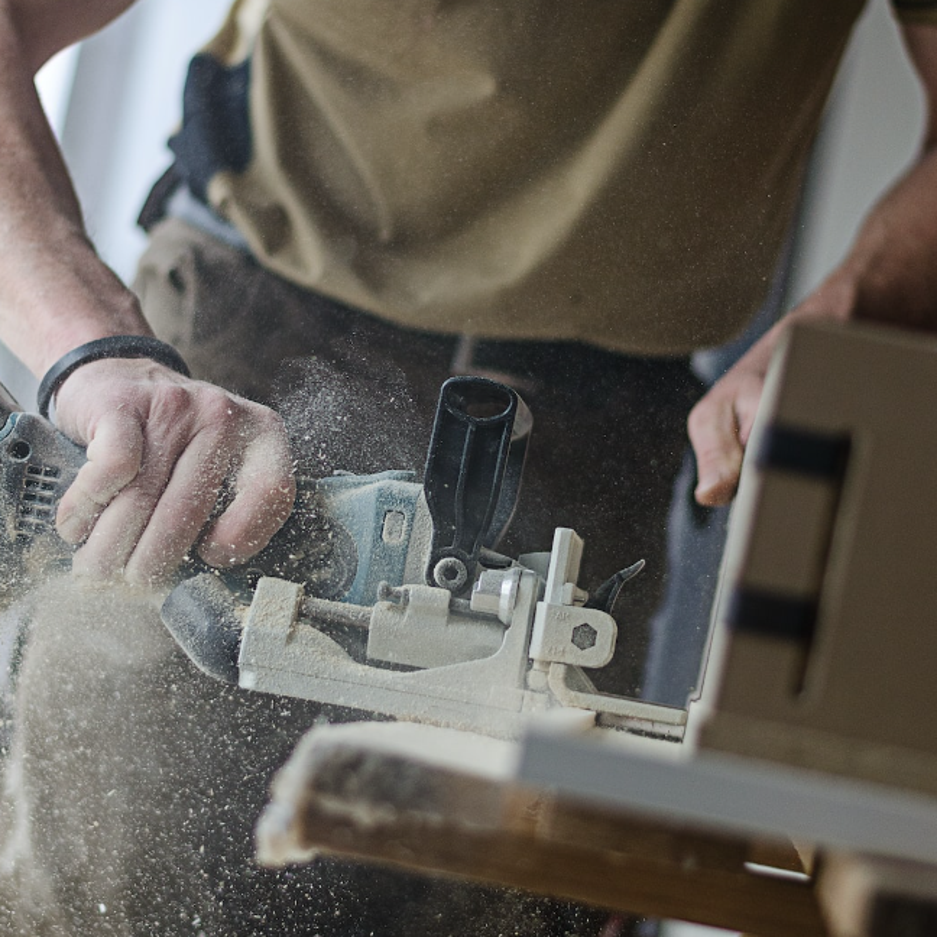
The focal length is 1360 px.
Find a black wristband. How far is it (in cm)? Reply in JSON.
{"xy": [104, 353], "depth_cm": 62.4}
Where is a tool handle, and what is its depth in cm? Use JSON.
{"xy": [470, 475], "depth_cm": 59.0}
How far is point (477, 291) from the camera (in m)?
0.635
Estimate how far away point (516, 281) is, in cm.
63.4
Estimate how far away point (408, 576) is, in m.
0.579
